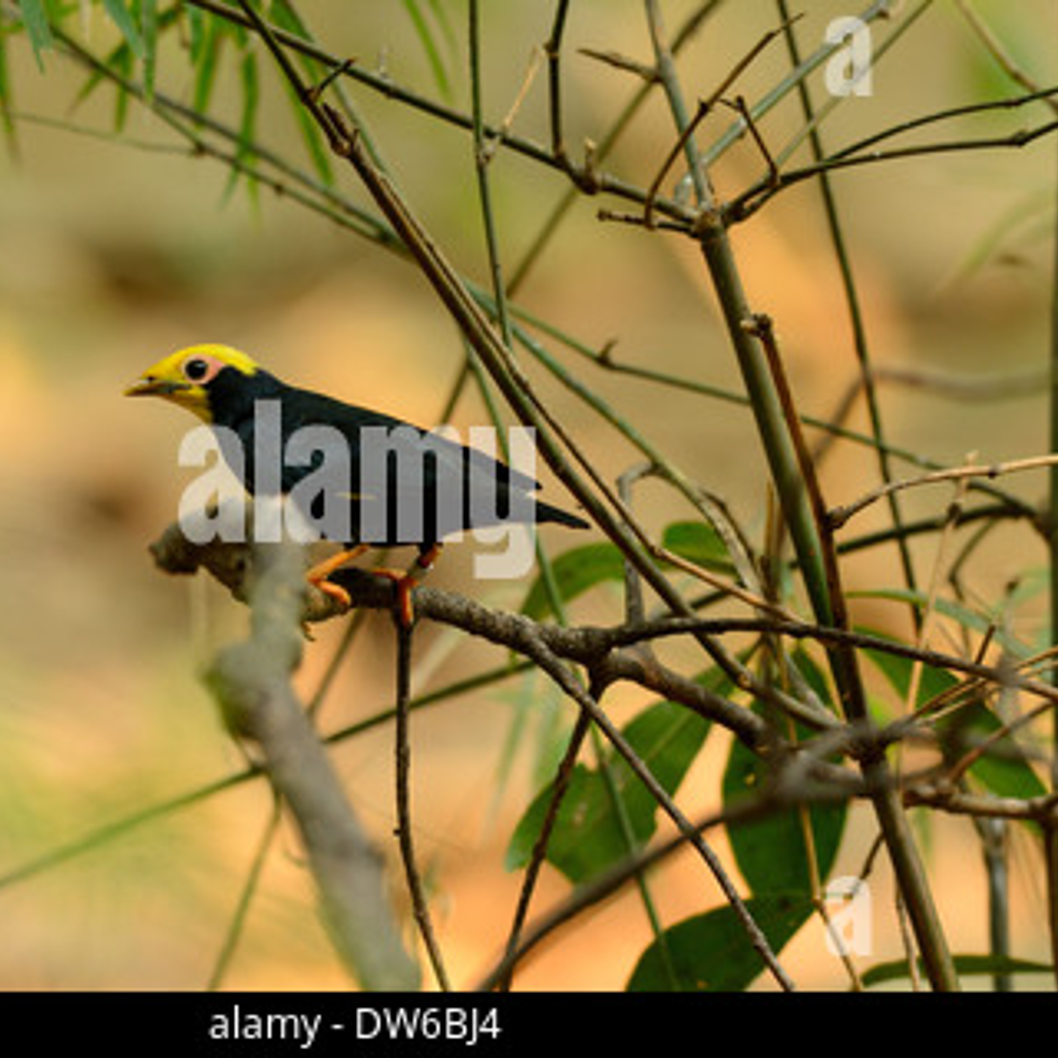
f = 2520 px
length (the black bird) - 7.7 inches
required jaw opening for the black bird - 2.9 inches
